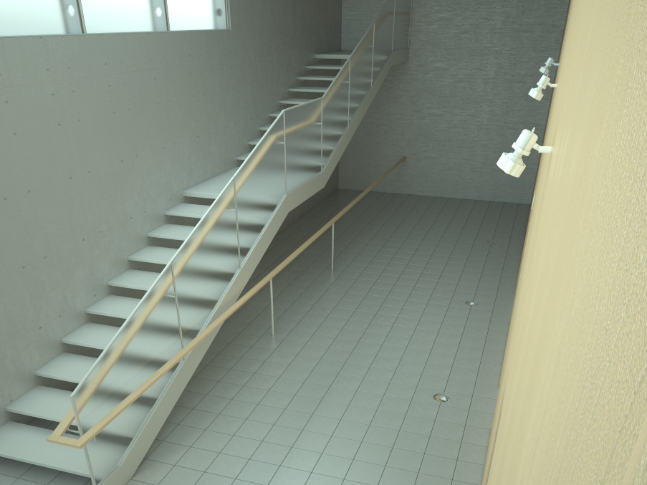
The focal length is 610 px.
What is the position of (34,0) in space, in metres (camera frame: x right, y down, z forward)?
(-2.68, -2.14, 6.51)

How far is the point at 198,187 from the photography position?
9345 millimetres

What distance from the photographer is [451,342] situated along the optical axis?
8144mm

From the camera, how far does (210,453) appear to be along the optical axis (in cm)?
571

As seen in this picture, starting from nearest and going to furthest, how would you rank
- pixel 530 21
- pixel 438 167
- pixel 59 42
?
pixel 59 42 < pixel 530 21 < pixel 438 167

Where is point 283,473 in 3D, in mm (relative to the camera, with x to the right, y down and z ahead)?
(-381, 2120, 5424)

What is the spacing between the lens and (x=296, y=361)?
759cm

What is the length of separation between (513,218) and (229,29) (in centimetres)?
706

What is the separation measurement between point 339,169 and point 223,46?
21.7 ft

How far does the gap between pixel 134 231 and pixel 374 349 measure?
11.1 feet

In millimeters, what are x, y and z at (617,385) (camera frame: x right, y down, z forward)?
(144, 68, 292)

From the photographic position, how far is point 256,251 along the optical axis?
7803 mm

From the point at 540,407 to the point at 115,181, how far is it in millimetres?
7501

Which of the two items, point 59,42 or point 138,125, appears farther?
point 138,125

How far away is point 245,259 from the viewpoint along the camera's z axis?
7.55m

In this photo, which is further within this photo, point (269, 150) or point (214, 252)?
point (269, 150)

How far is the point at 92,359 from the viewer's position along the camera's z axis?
6582 millimetres

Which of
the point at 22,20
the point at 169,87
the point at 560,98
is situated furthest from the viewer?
the point at 169,87

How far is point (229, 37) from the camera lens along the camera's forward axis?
1028 cm

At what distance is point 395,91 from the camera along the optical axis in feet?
50.8

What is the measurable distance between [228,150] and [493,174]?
725cm

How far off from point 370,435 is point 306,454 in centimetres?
75
